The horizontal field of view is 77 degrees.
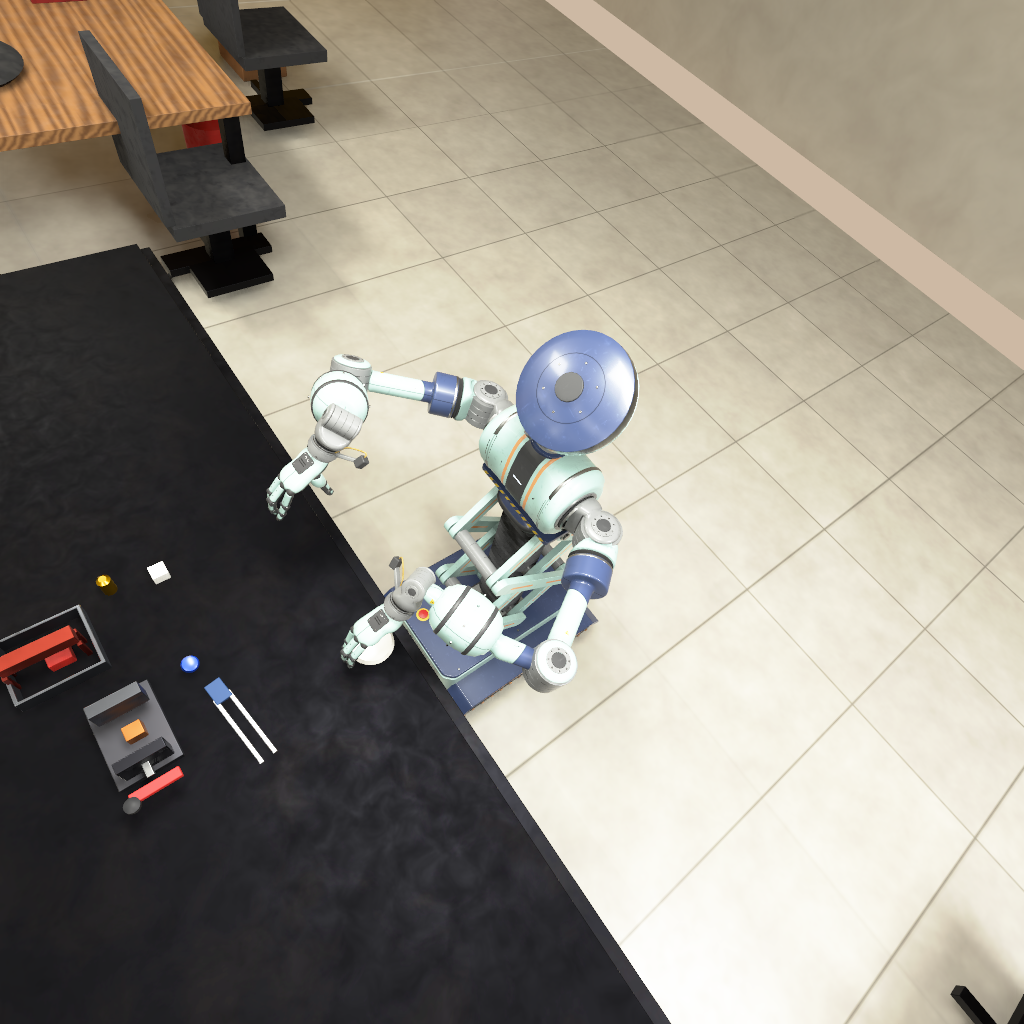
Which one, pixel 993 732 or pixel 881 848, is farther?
pixel 993 732

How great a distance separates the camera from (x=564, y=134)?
4.565 m

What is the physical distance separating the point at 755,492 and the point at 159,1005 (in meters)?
2.848

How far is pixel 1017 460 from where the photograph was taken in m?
3.608

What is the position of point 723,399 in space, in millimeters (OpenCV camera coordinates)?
(1130, -601, 3406)

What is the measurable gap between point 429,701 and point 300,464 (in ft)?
1.924

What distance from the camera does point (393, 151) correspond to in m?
4.041

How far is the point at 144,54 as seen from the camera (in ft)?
8.947

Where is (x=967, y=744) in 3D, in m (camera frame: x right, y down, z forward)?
(1.851, 0.945, 2.592)

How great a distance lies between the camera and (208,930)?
113.2 cm

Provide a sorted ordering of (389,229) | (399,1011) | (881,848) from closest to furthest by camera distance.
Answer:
1. (399,1011)
2. (881,848)
3. (389,229)

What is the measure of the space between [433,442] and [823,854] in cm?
219.8

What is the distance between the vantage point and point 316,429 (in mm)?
1253

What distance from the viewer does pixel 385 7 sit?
5083mm

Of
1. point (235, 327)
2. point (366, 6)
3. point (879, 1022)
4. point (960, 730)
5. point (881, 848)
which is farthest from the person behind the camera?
point (366, 6)

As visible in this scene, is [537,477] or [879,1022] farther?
[879,1022]

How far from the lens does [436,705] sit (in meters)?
1.416

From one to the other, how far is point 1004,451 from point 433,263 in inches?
133.86

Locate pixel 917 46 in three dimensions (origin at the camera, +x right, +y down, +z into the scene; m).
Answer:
(2.696, -3.095, 4.241)

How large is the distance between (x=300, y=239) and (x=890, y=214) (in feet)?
14.040

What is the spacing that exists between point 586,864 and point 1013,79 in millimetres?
5121

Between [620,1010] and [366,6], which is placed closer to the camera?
[620,1010]

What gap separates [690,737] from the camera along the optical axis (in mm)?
2384
